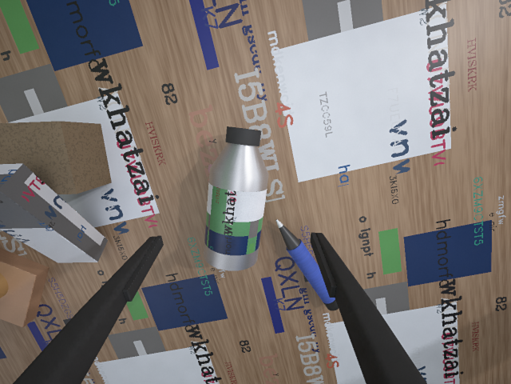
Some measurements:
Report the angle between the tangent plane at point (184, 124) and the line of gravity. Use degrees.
~90°
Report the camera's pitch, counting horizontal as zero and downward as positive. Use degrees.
~76°
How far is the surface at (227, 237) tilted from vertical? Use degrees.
~85°
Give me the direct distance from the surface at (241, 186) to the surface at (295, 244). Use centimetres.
~9.2 centimeters
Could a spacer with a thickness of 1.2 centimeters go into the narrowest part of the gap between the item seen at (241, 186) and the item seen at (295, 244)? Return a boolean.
true
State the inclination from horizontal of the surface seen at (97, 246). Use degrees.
~90°
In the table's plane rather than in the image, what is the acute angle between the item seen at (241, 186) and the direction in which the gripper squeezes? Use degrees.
~82°
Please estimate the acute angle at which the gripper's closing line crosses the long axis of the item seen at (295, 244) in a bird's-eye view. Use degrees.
~57°
